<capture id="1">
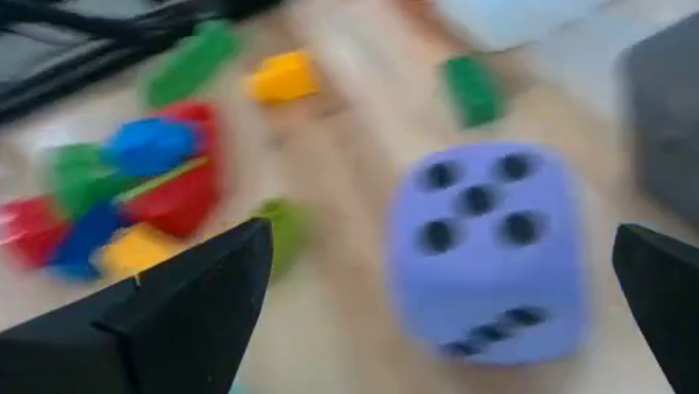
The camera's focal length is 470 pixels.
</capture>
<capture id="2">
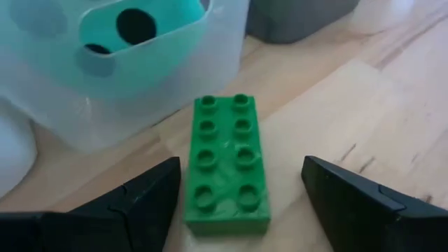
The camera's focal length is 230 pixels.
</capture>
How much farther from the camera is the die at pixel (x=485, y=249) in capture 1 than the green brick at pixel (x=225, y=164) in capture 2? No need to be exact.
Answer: 0.09 meters
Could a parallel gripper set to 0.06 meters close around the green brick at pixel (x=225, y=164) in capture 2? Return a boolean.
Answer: true
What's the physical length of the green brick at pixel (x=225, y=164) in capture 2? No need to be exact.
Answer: 0.06 meters
